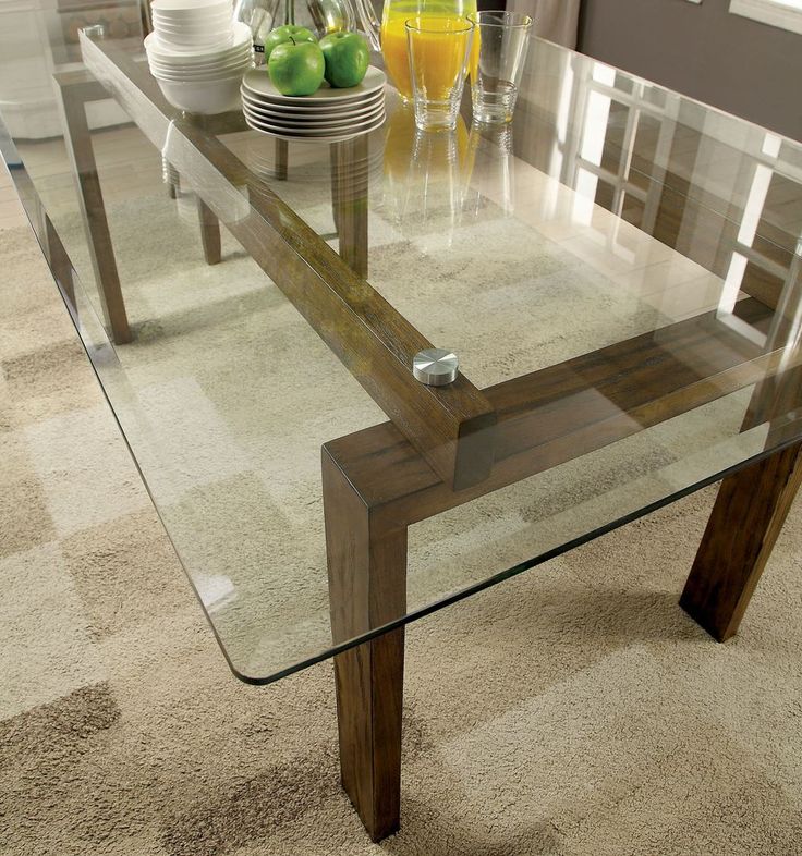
camera depth of the drinking glass at x=438, y=69: 6.8 ft
estimated 3D distance, the tall tumbler glass at x=497, y=63 to the white bowl at x=197, y=53: 1.5 ft
the tall tumbler glass at x=497, y=63 depth estimate: 7.2 ft
the spot at pixel x=664, y=724 depth value: 6.3 ft
the spot at pixel x=47, y=652 z-depth: 6.6 ft
